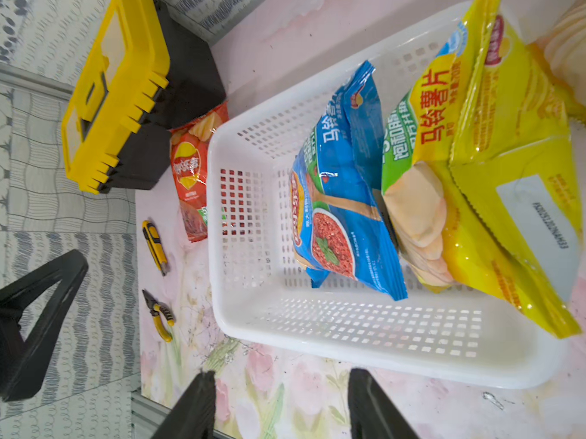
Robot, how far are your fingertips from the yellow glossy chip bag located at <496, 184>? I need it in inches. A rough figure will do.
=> Approx. 6in.
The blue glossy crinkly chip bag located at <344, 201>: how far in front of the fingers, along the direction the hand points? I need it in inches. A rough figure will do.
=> Approx. 5in.
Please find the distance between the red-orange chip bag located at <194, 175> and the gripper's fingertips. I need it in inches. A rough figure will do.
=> Approx. 17in.
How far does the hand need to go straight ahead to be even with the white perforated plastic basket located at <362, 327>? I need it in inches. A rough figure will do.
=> Approx. 6in.
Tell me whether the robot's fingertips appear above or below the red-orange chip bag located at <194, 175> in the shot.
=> Below.
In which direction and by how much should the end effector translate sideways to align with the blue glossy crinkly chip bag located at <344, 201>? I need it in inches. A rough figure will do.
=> 2in to the right.
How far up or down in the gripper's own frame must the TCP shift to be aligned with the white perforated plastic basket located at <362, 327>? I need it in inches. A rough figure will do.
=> 5in down.
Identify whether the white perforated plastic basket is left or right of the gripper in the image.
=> Right.
